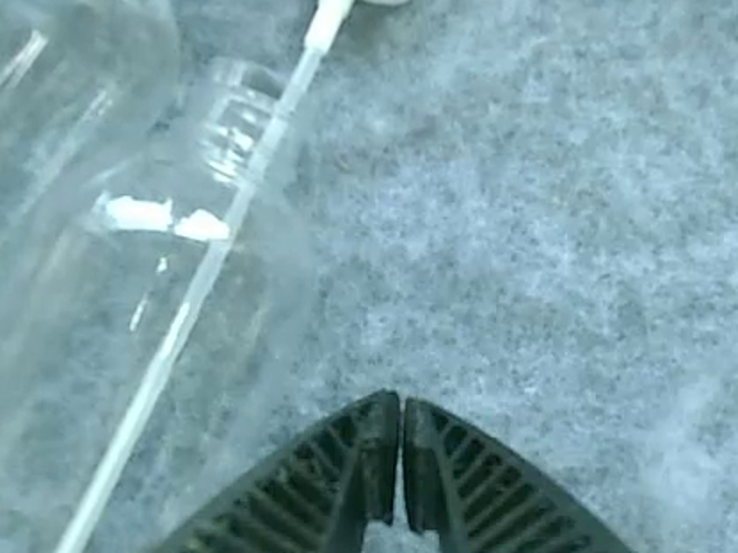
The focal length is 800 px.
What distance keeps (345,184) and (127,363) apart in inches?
1.88

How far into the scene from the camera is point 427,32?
143 millimetres

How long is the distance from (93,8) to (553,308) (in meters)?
0.099

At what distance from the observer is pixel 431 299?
5.38 inches

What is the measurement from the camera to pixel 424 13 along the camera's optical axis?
14.4cm

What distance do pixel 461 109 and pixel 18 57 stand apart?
0.263ft

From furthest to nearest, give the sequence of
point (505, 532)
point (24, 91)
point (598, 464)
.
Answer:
1. point (24, 91)
2. point (598, 464)
3. point (505, 532)

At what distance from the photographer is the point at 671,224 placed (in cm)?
13.3

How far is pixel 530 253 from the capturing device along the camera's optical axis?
0.136m

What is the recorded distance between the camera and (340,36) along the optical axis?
14.5 centimetres

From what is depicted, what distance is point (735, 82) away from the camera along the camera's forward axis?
0.135 m

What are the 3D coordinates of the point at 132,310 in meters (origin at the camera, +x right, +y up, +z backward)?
(-0.040, -0.006, -0.143)

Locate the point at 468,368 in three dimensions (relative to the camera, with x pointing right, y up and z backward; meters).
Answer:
(0.017, -0.016, -0.134)

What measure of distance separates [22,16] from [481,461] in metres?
0.115

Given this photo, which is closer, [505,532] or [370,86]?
[505,532]

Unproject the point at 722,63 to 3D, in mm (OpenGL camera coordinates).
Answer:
(62, 38, -136)

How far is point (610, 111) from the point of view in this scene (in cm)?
13.7

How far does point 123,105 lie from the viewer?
14.9 cm

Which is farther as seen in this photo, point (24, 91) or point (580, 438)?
point (24, 91)

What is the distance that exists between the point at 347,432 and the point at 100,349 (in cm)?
5.0

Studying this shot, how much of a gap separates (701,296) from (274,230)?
7.4 cm

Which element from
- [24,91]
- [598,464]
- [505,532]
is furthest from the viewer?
[24,91]
